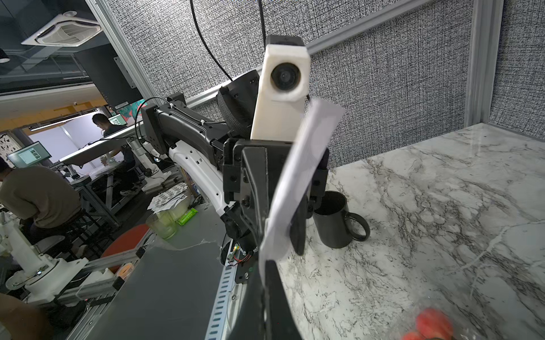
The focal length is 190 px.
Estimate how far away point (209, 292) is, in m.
0.490
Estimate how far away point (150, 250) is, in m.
0.743
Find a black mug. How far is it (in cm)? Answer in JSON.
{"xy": [335, 202], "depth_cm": 47.3}
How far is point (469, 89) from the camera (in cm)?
64.3
